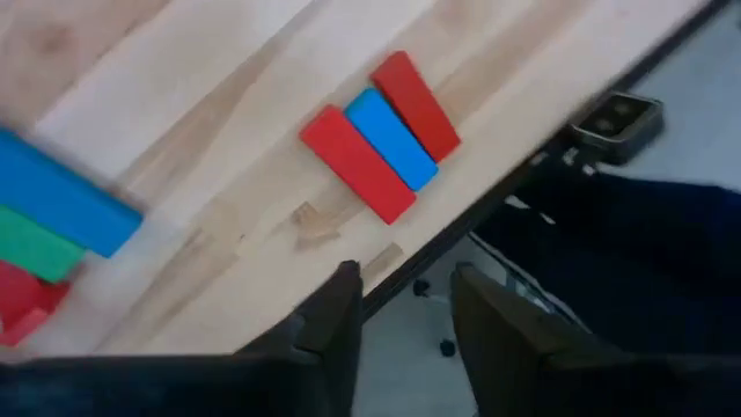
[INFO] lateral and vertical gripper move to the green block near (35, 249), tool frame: left by 19.8cm / down by 3.5cm
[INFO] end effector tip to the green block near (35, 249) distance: 22.0cm
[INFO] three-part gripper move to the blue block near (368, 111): left by 1.4cm / up by 3.4cm / forward by 14.4cm
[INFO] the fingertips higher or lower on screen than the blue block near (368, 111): lower
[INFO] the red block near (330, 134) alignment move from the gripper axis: left by 3.7cm / up by 2.1cm
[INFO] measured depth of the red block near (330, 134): 23.1cm
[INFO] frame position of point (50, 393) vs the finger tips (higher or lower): lower
